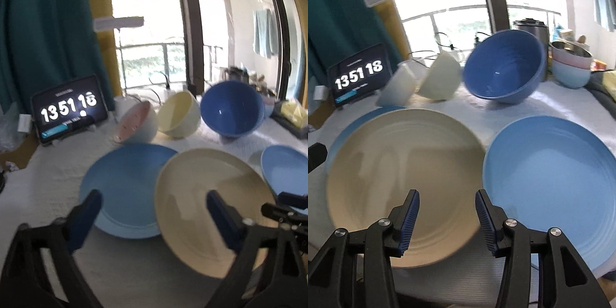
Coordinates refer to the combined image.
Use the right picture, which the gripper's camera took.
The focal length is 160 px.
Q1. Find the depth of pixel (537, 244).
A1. 2.6 inches.

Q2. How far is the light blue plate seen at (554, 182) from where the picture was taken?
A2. 6.4 inches.

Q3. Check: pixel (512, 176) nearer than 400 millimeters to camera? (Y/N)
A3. Y.

